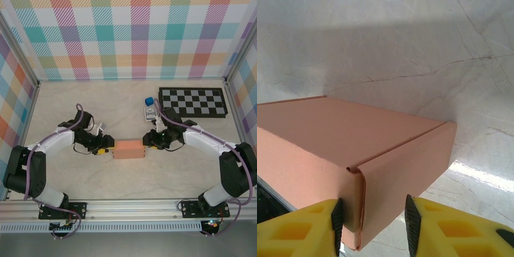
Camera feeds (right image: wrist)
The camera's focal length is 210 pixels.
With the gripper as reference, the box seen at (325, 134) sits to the left.
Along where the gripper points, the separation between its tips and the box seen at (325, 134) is 5 centimetres.
